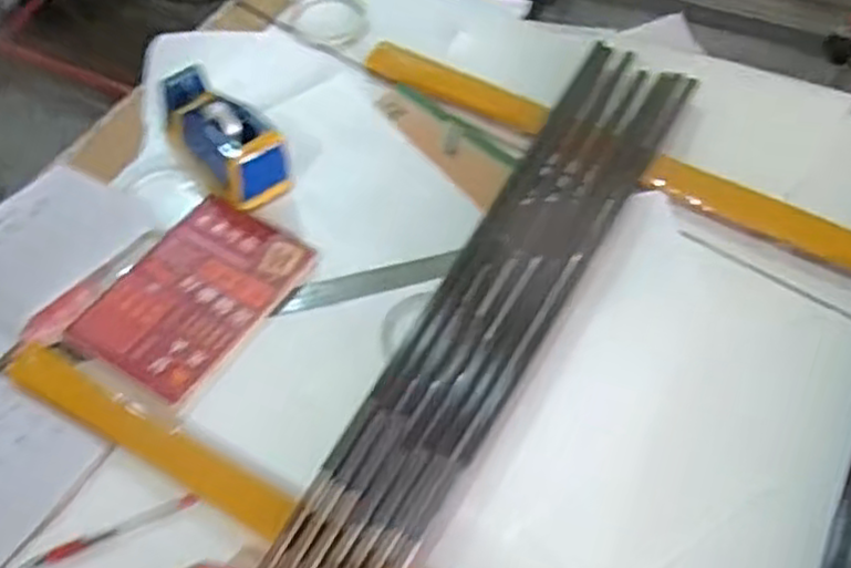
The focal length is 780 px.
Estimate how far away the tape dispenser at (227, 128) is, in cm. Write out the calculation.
Edges: (173, 73), (276, 199)
Physical size ≈ 16.0 cm
Size in the image = √((276 − 173)² + (199 − 73)²) = 163 px
Depth = focal length × physical size ÷ size in the image = 780 × 16.0 ÷ 163 = 76.6 cm
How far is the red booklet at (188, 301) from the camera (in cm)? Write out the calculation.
Edges: (118, 373), (267, 223)
Physical size ≈ 19.0 cm
Size in the image = √((267 − 118)² + (373 − 223)²) = 211 px
Depth = focal length × physical size ÷ size in the image = 780 × 19.0 ÷ 211 = 70.2 cm
